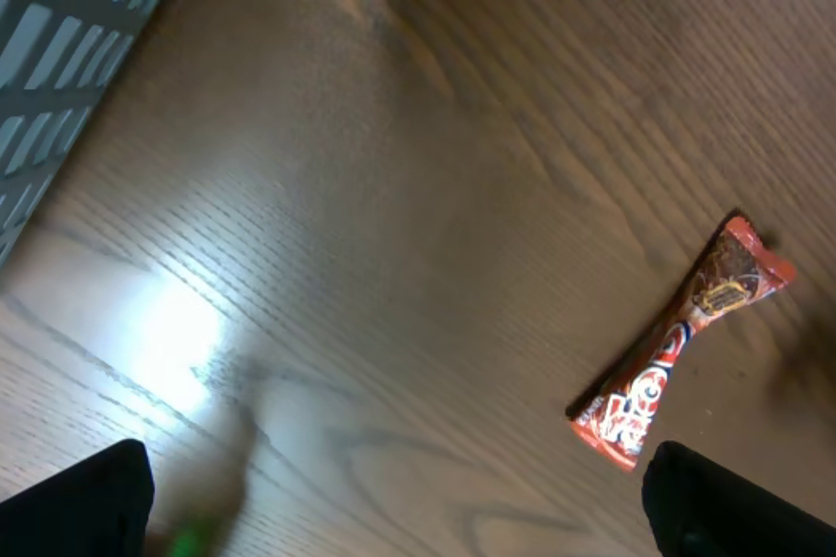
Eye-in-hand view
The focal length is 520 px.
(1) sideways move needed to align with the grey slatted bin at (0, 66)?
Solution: Left 11.5 centimetres.
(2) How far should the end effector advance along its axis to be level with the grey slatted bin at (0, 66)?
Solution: About 9.2 centimetres.
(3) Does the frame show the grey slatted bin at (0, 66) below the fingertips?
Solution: No.
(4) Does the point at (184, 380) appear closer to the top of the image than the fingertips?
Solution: Yes.
